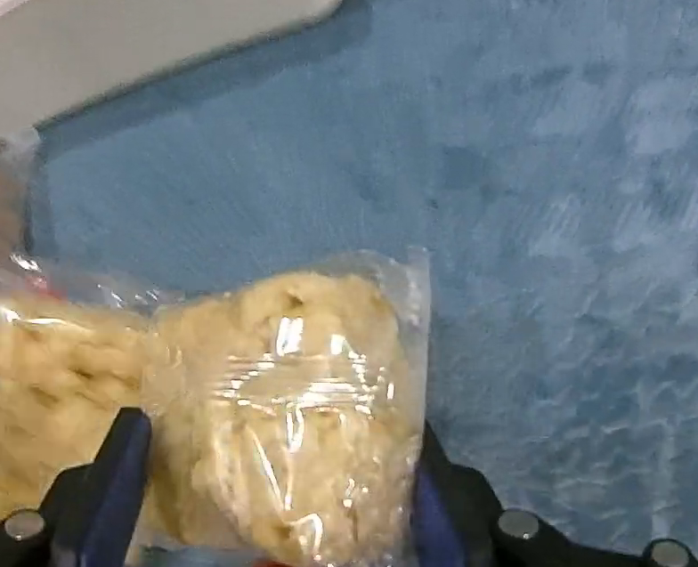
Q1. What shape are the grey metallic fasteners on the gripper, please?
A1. Round

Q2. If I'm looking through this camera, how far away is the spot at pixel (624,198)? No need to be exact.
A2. 18 cm

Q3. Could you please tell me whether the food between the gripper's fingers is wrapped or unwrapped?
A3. The food between the gripper's fingers is wrapped.

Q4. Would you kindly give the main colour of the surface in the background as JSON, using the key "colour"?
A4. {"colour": "blue"}

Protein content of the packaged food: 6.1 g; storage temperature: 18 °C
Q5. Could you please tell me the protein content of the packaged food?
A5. The protein content of the packaged food is 6.1 g.

